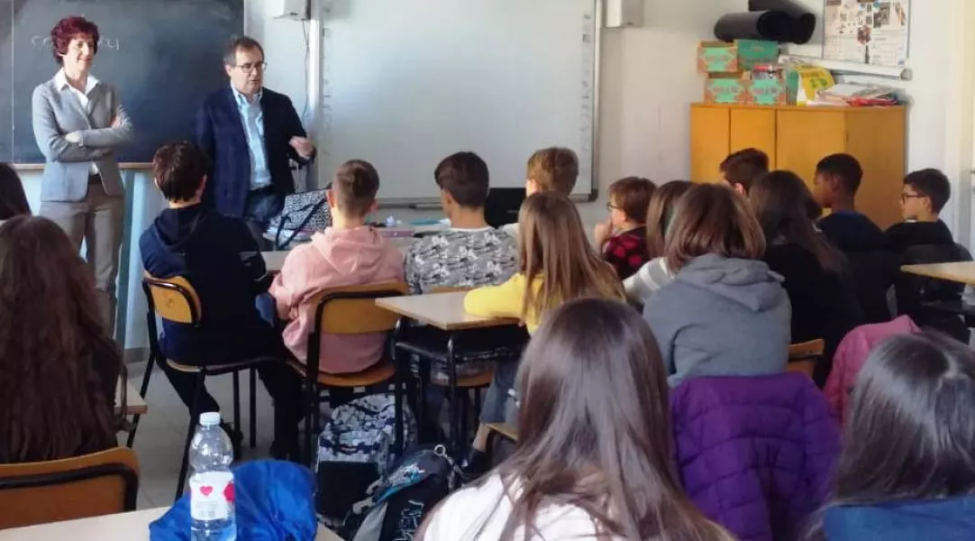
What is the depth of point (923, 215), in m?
5.211
